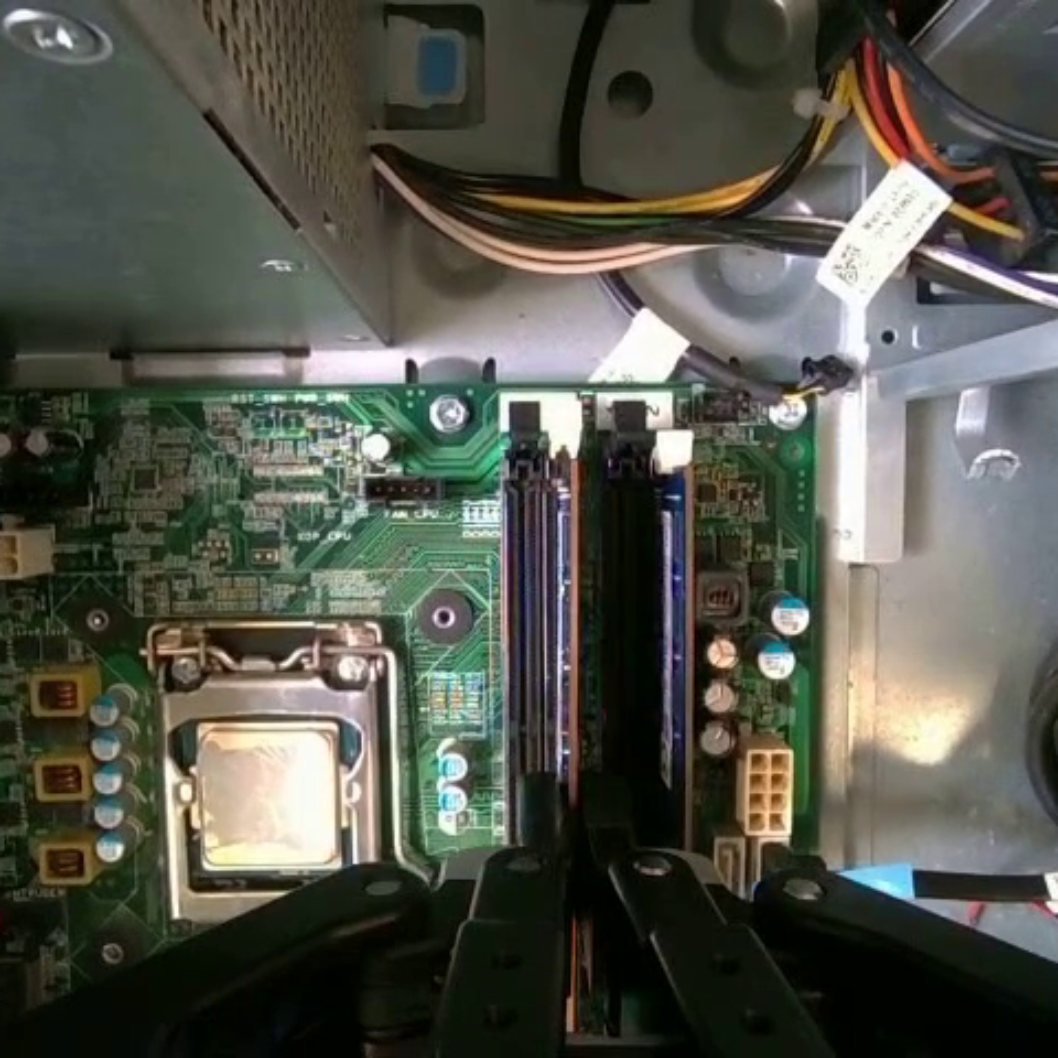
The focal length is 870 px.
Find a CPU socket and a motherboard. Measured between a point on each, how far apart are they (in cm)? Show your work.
CPU socket: pixel (276, 706), depth ≈ 18.5 cm
Motherboard: pixel (155, 660), depth ≈ 18.4 cm
Gap in the image plane ≈ 2.7 cm
Depth gap = 18.5 - 18.4 = 0.1 cm
Straight-line distance = sqrt(gap in the image plane^2 + depth gap^2) = sqrt(2.7^2 + 0.1^2) = 2.7 cm
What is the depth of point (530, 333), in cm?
19.3
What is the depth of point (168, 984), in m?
0.084
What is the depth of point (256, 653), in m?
0.186
